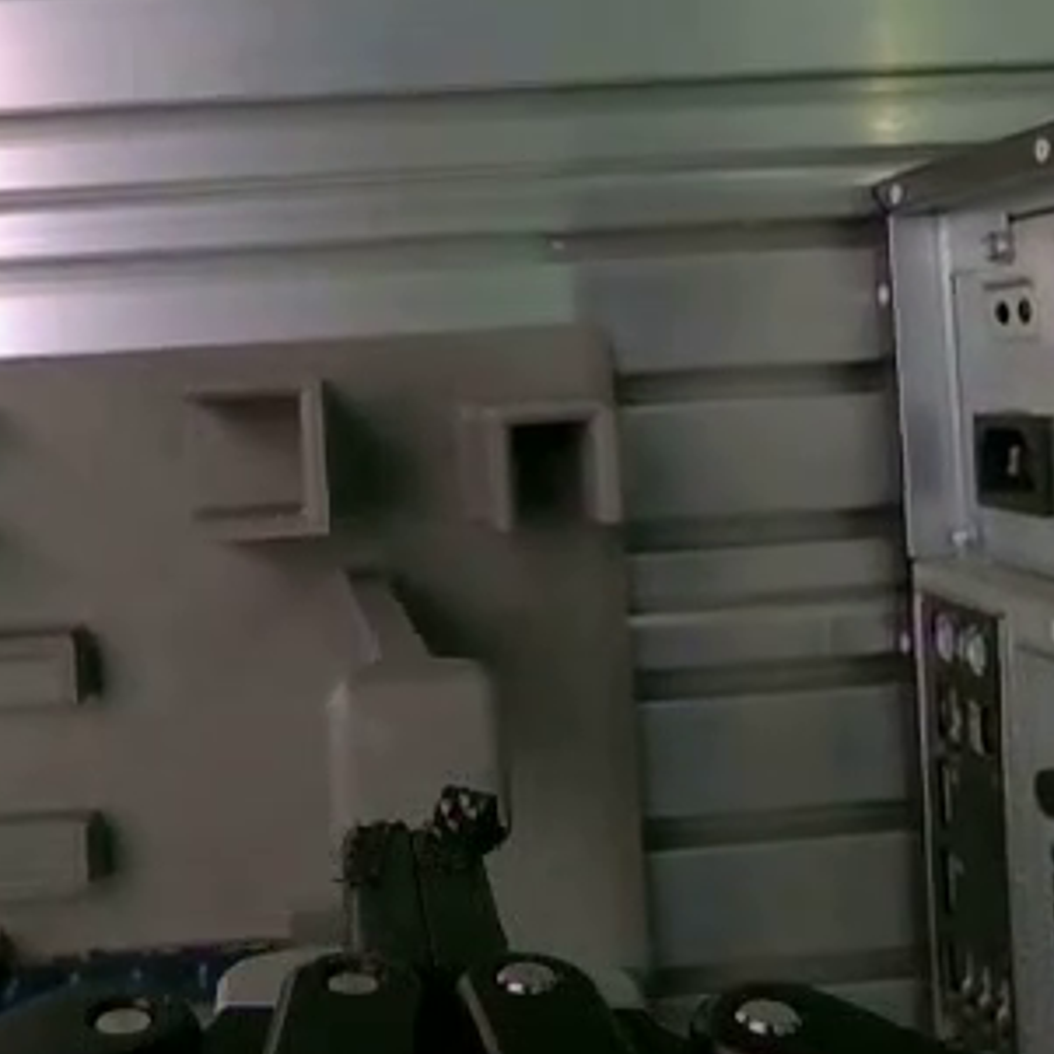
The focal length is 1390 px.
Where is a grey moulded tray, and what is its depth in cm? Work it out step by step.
Pixel: (124, 534)
Opposite edges: (187, 351), (233, 941)
Span in the image = √((233 - 187)² + (941 - 351)²) = 592 px
Real span ≈ 15.4 cm
Depth = focal length · real span / span in the image = 1390 · 15.4 / 592 = 36.2 cm
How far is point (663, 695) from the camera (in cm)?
37.3
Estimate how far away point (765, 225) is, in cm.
37.5
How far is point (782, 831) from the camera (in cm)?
37.2
